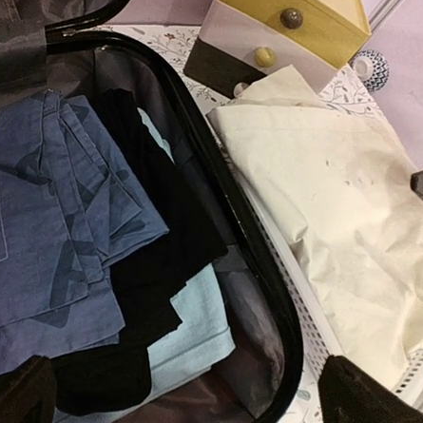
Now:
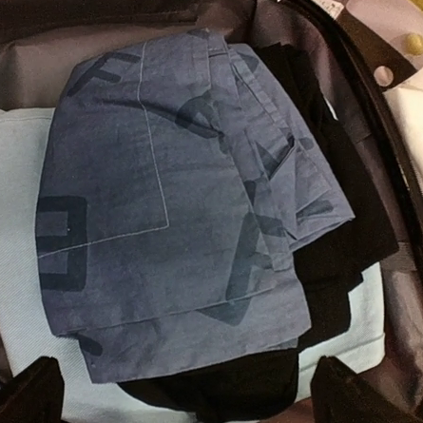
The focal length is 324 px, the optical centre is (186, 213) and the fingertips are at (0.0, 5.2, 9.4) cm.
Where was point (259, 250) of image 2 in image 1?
[74, 268]
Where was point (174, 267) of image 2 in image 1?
[12, 287]
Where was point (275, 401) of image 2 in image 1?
[131, 395]
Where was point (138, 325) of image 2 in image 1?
out of view
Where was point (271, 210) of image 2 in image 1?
[84, 235]
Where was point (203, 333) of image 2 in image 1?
[38, 335]
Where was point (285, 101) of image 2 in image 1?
[107, 141]
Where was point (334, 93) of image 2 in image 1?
[166, 122]
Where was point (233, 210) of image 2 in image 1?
[55, 239]
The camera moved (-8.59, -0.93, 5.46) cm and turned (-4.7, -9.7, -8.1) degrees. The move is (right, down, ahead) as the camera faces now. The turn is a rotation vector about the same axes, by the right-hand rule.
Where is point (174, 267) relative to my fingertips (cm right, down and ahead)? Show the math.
In image 1: (12, 287)
Lens distortion: too large to triangulate
Depth ≈ 17.1 cm
Right of the camera = (x - centre x) * depth / focal length = (174 - 186) * 17.1 / 324 = -0.6 cm
Down from the camera = (y - centre y) * depth / focal length = (267 - 213) * 17.1 / 324 = 2.9 cm
From the fingertips = (right, down, depth) - fingertips = (-0.6, 2.9, 17.1) - (0.0, 5.2, 9.4) = (-0.6, -2.3, 7.7) cm
Would the fingertips close on that exact spot? no
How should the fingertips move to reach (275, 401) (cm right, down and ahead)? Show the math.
In image 1: (131, 395)
Lens distortion: too large to triangulate
Depth ≈ 19.7 cm
Right of the camera ≈ 6.3 cm
Down from the camera ≈ 13.3 cm
From the fingertips = (right, down, depth) - fingertips = (6.3, 13.3, 19.7) - (0.0, 5.2, 9.4) = (6.3, 8.1, 10.3) cm
Would the fingertips close on that exact spot? no
